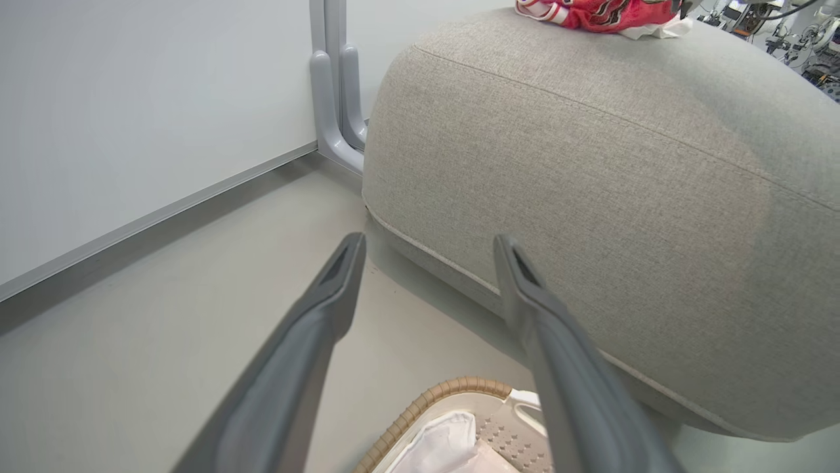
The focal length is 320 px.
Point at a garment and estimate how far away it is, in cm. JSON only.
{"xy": [637, 18], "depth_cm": 32.0}
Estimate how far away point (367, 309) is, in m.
0.436
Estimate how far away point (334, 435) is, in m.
0.323
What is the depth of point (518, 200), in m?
0.287
